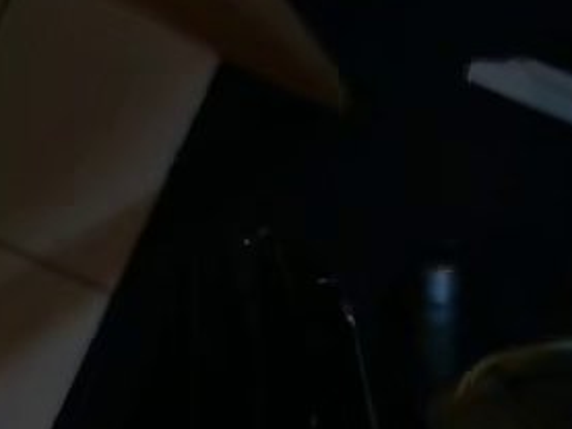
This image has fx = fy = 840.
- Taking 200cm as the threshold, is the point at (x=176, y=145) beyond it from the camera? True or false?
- false
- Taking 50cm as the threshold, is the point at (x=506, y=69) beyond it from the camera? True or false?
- true
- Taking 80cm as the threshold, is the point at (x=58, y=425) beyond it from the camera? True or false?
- false
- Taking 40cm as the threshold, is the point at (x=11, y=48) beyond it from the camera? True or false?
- true
